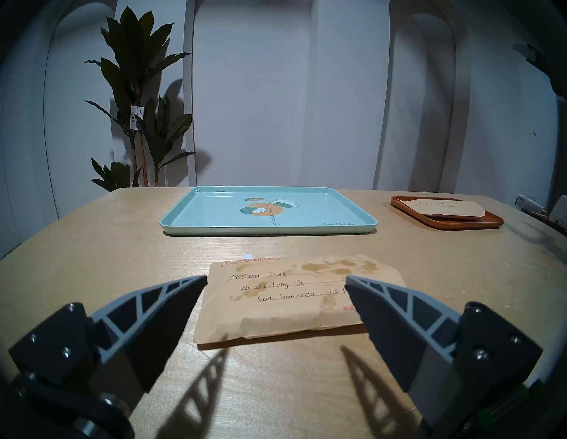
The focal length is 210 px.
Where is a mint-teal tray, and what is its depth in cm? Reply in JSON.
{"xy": [200, 211], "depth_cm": 39.0}
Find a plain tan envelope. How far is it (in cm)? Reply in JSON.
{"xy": [445, 206], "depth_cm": 41.5}
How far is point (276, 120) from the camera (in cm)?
149.1
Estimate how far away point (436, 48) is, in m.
1.397
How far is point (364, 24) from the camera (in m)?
1.159
